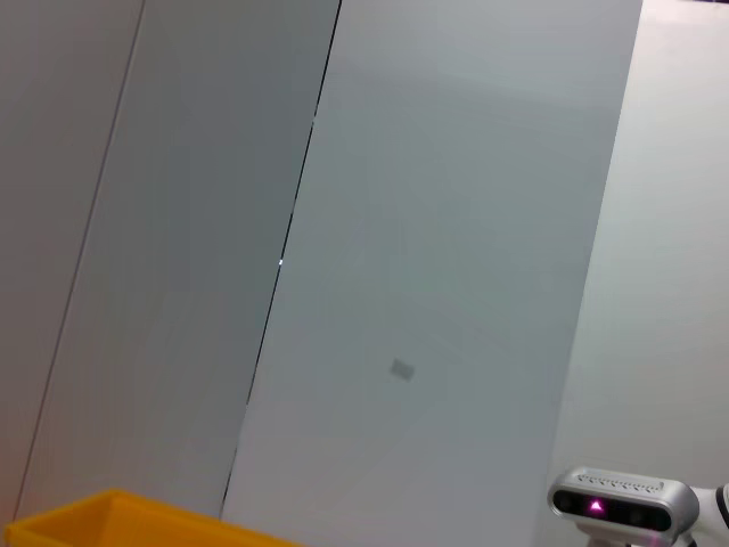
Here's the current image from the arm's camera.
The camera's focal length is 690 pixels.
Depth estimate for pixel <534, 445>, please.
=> 87.1cm
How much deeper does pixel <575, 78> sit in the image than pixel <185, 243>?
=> 19.1cm
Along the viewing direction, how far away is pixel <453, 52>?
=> 95.5cm
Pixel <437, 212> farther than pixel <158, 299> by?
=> 23.5cm
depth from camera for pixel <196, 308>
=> 77.2cm
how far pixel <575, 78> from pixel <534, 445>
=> 47.8cm
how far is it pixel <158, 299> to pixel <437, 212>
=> 40.2cm
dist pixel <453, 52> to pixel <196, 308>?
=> 49.7cm
